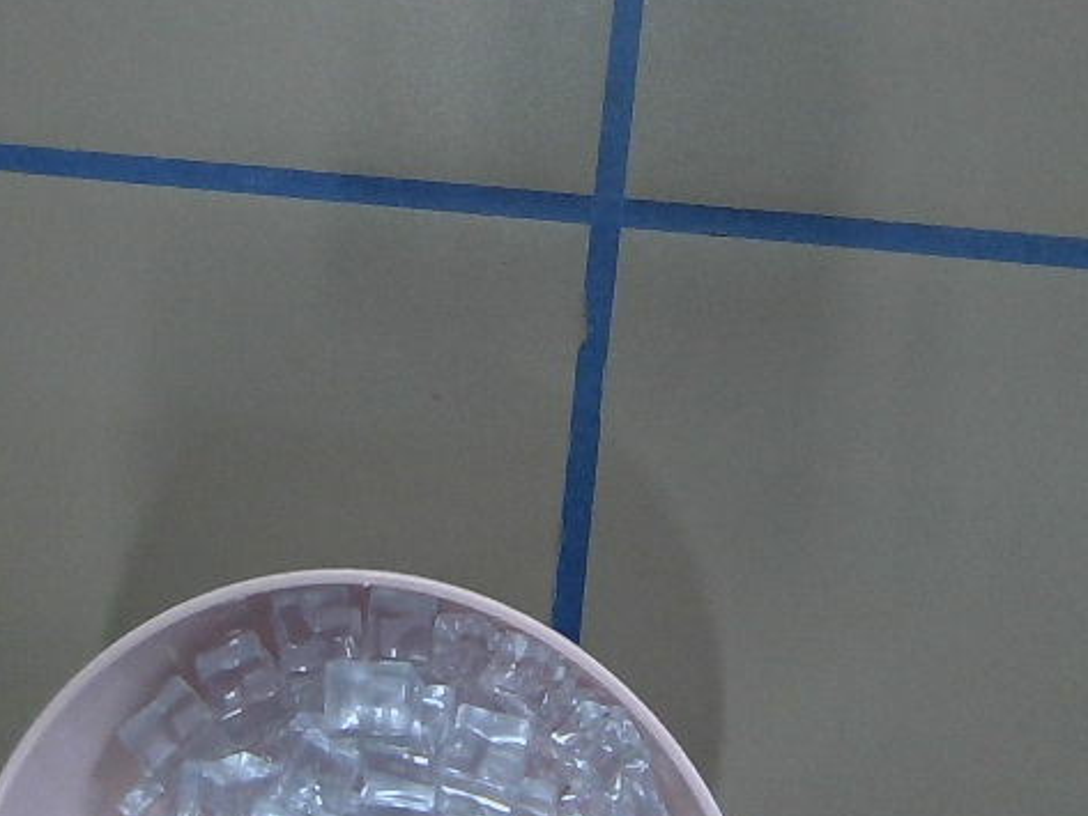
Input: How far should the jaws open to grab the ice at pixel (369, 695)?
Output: 2.5 centimeters
